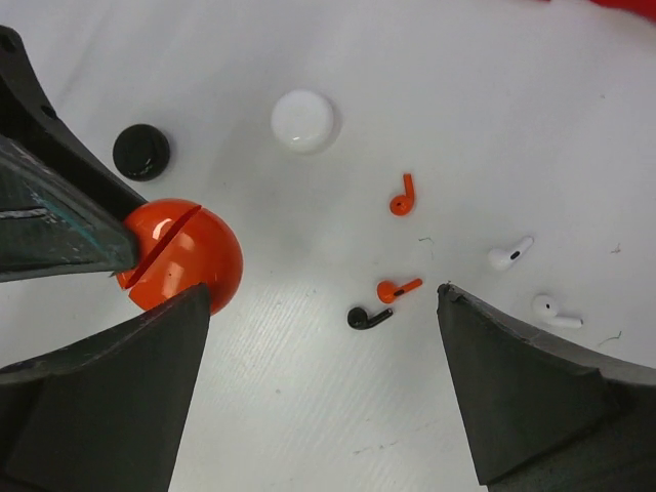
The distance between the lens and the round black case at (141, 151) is 32.7 cm.
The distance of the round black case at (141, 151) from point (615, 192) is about 35.5 cm.
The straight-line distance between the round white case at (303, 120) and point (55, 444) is 26.9 cm.
